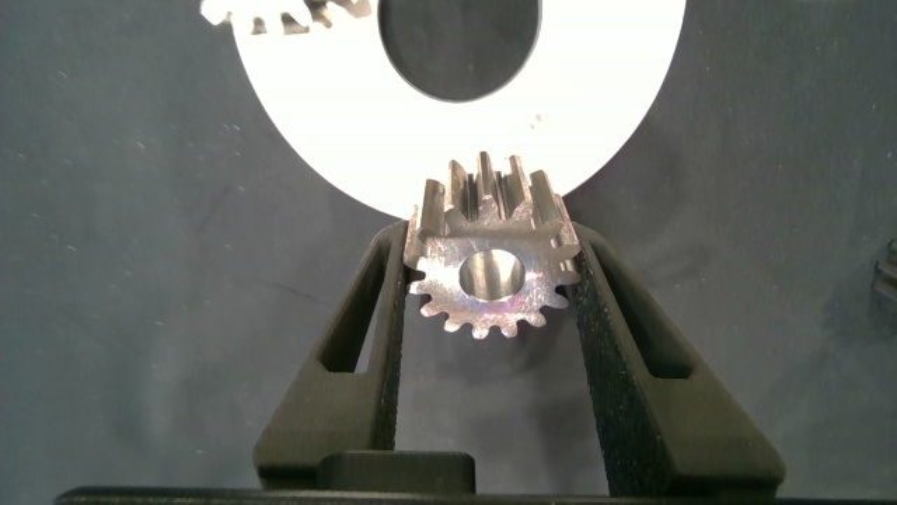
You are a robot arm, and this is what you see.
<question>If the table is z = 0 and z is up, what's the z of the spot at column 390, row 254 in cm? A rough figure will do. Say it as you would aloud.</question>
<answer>seven centimetres</answer>
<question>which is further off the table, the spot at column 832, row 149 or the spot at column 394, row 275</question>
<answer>the spot at column 394, row 275</answer>
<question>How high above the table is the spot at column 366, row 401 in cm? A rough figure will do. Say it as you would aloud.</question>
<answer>eleven centimetres</answer>
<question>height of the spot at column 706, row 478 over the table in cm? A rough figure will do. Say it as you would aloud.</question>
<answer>twelve centimetres</answer>
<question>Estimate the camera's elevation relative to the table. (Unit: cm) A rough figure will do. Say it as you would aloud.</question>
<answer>sixteen centimetres</answer>
